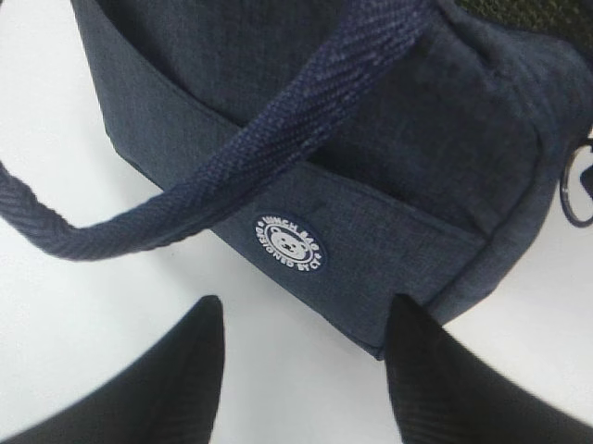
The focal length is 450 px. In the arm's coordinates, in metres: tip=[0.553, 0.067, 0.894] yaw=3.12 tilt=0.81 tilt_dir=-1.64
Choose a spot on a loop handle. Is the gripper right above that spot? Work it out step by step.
Loop handle: at (231, 157)
Going straight down, the gripper lands at: (287, 373)
Offset right in the picture ≈ -0.020 m
Offset up in the picture ≈ 0.033 m
Picture right, in the arm's axes = (cos(yaw), sin(yaw)) = (cos(3.12), sin(3.12)) = (-1.000, 0.022)
Picture up, in the arm's axes = (-sin(yaw), cos(yaw)) = (-0.022, -1.000)
Move = offset right × picture right + offset up × picture up = -0.020 × (-1.000, 0.022) + 0.033 × (-0.022, -1.000) = (0.019, -0.033) m
Goal = tip + move = (0.553, 0.067) + (0.019, -0.033) = (0.572, 0.034) m
Length of the move = √(0.019² + (-0.033)²) = 0.038 m
Lined up (within 0.02 m)? 0.038 ≥ 0.02, so no
